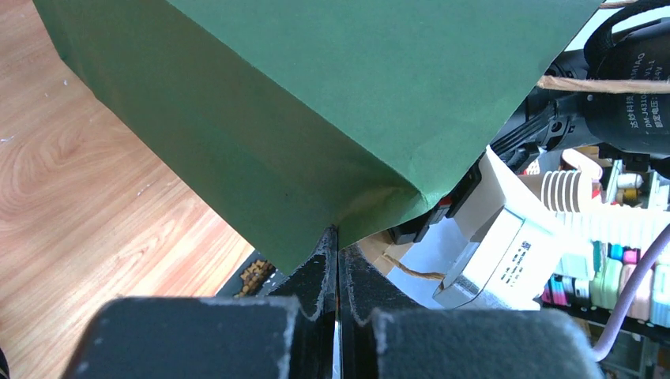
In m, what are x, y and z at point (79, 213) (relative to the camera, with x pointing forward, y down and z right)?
(0.253, 0.015, -0.197)

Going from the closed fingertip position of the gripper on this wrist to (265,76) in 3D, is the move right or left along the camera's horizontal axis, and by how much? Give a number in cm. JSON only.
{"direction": "left", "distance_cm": 2.3}

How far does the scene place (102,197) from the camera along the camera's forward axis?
0.263 m

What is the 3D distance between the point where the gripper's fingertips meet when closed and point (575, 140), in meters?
0.146

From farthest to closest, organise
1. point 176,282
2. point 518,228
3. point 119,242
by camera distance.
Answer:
point 176,282
point 119,242
point 518,228

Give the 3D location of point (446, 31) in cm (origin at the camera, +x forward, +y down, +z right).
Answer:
(11.2, -5.3, 3.5)

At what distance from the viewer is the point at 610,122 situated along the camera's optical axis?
0.509ft

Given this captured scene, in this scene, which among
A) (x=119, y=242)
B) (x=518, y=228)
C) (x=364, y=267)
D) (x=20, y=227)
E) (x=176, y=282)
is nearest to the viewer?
(x=364, y=267)

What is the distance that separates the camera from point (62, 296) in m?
0.250

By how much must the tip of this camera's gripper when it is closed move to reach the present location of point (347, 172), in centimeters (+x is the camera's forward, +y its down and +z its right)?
(-3.5, -2.4, 0.3)

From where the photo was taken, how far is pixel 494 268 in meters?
0.133

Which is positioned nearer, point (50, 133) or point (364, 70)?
point (364, 70)

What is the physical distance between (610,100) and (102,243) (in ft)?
1.107

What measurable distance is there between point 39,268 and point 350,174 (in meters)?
0.258

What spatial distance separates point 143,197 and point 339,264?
24.5cm

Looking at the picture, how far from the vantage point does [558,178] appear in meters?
0.710

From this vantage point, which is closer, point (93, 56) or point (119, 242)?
point (93, 56)

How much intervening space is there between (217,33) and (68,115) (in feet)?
0.681

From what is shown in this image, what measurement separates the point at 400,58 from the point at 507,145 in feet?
0.331

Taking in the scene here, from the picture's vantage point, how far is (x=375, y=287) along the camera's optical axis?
0.269ft

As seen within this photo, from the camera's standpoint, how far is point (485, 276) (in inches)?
5.20

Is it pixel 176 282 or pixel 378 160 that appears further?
pixel 176 282

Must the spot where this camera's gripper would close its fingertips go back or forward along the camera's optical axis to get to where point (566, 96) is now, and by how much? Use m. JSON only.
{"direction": "forward", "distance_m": 0.025}

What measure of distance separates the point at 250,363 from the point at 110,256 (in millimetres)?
299

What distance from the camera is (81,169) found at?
0.829 feet

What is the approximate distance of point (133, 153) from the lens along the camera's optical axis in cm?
27.6

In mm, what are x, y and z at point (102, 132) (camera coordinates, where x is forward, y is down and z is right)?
(260, -47, -184)
